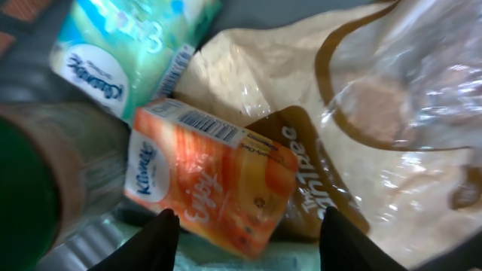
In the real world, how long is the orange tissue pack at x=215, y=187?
about 3.0 inches
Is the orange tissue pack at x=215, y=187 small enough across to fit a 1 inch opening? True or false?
false
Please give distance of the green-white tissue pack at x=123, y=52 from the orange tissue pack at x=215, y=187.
about 2.9 inches
